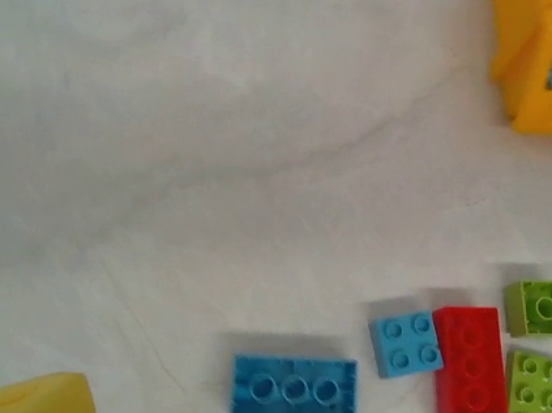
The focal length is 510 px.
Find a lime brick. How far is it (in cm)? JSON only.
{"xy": [538, 305], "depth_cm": 30.0}
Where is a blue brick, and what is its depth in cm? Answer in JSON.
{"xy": [277, 387], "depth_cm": 25.6}
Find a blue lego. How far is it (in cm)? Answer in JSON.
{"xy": [403, 340], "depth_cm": 27.7}
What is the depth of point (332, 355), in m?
0.29
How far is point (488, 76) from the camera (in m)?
0.37
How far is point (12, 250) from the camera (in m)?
0.28
